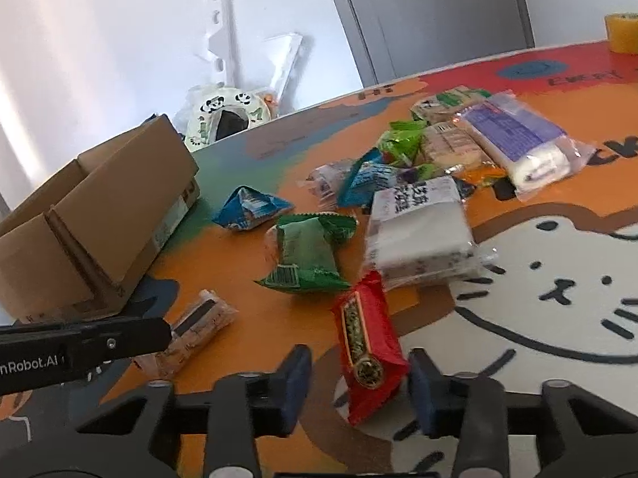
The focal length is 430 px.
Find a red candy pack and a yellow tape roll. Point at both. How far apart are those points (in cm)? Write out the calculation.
Red candy pack: pixel (374, 365), depth ≈ 12.8 cm
Yellow tape roll: pixel (627, 30), depth ≈ 43.6 cm
Gap in the image plane ≈ 50.1 cm
Depth gap = 43.6 - 12.8 = 30.8 cm
Distance = sqrt(gap in the image plane^2 + depth gap^2) = sqrt(50.1^2 + 30.8^2) = 58.8 cm
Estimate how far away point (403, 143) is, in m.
0.321
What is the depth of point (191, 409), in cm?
8.9
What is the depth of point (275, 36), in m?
1.814
